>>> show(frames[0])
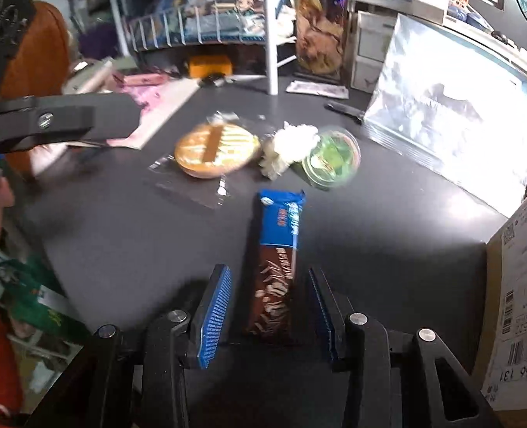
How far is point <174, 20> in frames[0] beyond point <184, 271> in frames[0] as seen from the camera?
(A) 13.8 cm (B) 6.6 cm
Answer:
(A) 13.8 cm
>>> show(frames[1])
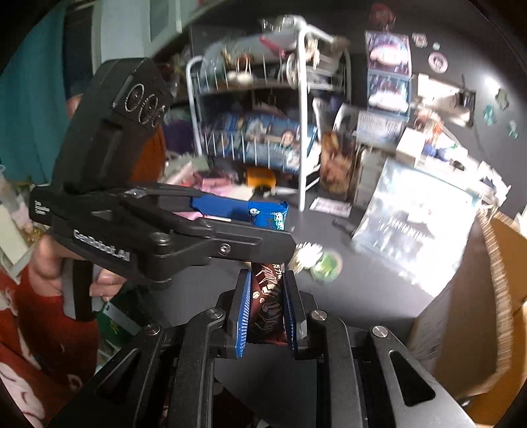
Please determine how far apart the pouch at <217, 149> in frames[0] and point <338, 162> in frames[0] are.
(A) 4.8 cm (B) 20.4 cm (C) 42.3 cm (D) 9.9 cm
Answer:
(D) 9.9 cm
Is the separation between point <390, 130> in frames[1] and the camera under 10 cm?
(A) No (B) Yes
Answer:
(A) No
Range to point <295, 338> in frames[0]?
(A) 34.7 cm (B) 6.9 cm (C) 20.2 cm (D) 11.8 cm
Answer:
(D) 11.8 cm
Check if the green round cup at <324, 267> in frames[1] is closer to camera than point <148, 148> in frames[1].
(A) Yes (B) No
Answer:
(A) Yes
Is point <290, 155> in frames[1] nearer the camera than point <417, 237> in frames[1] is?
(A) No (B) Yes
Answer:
(A) No
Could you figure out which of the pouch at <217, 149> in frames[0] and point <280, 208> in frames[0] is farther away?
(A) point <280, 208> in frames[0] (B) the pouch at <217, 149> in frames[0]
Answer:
(B) the pouch at <217, 149> in frames[0]
